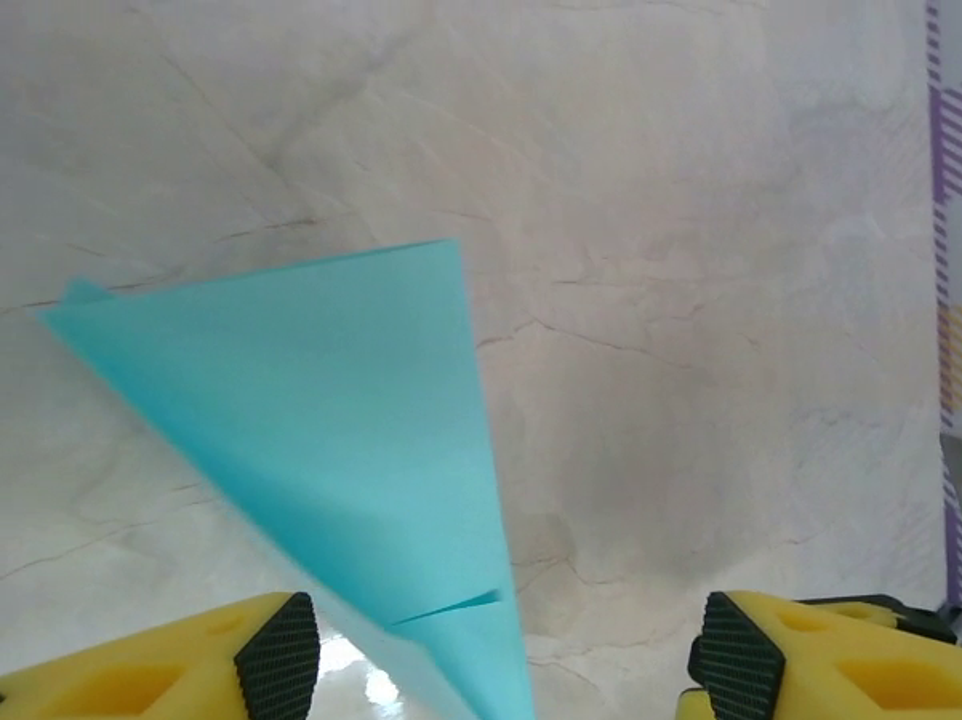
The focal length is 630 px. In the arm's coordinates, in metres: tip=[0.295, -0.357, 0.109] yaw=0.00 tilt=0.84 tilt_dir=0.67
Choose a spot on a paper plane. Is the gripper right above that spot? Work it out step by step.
Paper plane: at (320, 416)
Spot straight below the gripper: (273, 531)
Offset right in the image: about 0.011 m
Offset up in the image: about 0.030 m
Image right, in the arm's axes = (cos(yaw), sin(yaw)) = (cos(0.00), sin(0.00)) = (1.000, 0.000)
Image up, in the arm's axes = (-sin(yaw), cos(yaw)) = (0.000, 1.000)
Move = offset right * image right + offset up * image up = 0.011 * (1.000, 0.000) + 0.030 * (0.000, 1.000) = (0.011, 0.030) m
Target = tip + move = (0.295, -0.357) + (0.011, 0.030) = (0.306, -0.327) m
Length of the move = sqrt(0.011^2 + 0.030^2) = 0.032 m
Lined up (within 0.02 m)? 0.032 >= 0.02, so no
